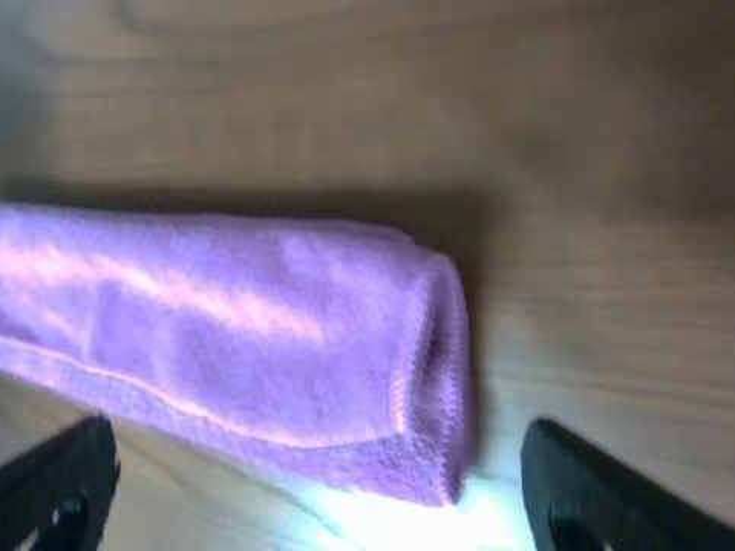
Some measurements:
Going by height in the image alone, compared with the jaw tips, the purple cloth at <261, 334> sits higher.
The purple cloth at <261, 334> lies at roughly 0.180 m from the camera.
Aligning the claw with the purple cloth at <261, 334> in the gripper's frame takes 0.019 m to the left and 0.024 m down.
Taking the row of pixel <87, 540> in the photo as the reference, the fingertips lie above it.
